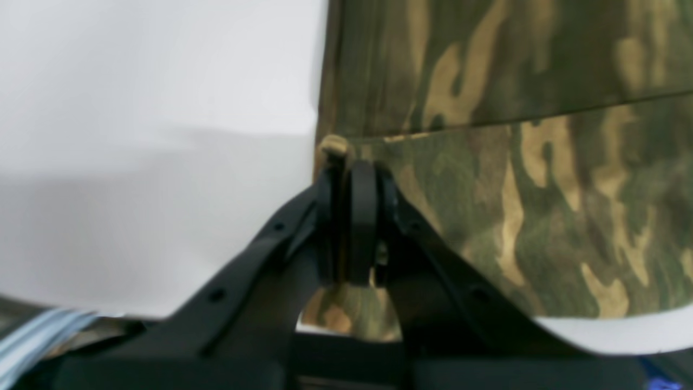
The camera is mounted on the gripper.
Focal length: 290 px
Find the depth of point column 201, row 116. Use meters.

0.137 meters or so.

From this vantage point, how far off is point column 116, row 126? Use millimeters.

137 millimeters.

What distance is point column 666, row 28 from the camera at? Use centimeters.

It's 13.0 centimeters away.

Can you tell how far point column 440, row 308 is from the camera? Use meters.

I'd estimate 0.067 meters.

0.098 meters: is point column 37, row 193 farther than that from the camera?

yes

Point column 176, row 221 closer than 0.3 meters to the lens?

yes

